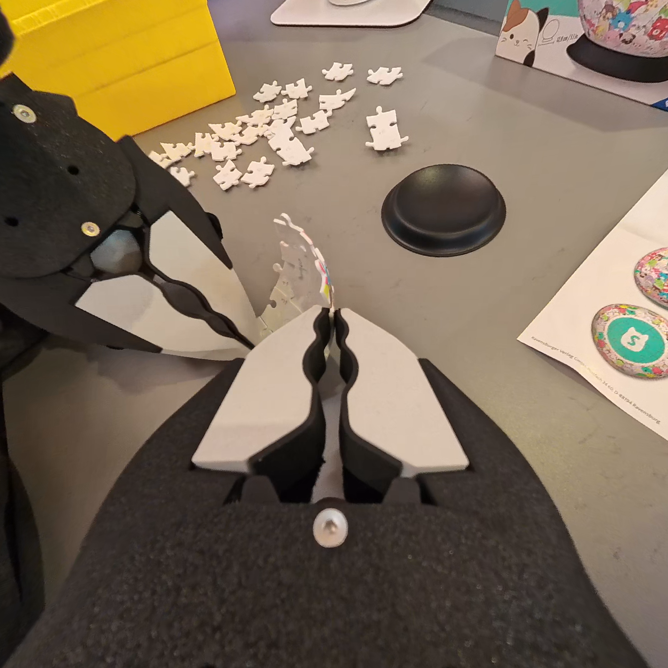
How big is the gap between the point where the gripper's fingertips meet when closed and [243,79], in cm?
40.1

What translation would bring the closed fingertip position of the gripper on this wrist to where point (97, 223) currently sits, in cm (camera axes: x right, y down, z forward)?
(-10.3, -3.8, -1.9)

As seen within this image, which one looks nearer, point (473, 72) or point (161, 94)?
point (473, 72)

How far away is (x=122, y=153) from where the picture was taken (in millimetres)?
125

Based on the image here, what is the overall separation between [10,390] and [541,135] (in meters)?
0.47

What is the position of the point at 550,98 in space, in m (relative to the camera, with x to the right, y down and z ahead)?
(0.196, -0.212, 0.253)

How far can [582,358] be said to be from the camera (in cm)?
15.6

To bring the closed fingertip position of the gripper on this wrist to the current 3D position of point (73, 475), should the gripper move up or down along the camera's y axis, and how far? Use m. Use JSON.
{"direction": "down", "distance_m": 0.101}

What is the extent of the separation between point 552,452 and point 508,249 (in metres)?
0.13

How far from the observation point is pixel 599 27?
0.738 feet

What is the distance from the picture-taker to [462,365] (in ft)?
0.56

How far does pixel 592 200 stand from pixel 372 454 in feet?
0.84

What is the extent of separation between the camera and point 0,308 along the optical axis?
22.0 cm

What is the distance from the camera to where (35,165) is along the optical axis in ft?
0.36

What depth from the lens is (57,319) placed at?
0.12 meters

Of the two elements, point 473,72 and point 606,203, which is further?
point 473,72

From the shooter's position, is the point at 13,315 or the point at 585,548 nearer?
the point at 585,548

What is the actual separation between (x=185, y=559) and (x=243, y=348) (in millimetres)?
137

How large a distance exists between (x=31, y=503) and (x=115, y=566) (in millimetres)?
212

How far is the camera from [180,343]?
15.2cm

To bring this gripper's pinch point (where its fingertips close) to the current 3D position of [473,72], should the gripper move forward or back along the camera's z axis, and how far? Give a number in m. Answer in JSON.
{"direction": "forward", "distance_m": 0.145}

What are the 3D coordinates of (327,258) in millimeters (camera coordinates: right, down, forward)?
(-5, -59, 221)

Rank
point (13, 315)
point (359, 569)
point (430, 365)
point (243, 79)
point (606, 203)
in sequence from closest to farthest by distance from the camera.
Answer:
point (359, 569) < point (430, 365) < point (606, 203) < point (13, 315) < point (243, 79)

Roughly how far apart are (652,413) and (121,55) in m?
0.51

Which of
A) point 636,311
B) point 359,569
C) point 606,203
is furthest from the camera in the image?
point 606,203

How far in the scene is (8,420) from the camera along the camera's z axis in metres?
0.21

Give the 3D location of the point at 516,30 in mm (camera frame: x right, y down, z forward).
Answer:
(173, -289, 266)
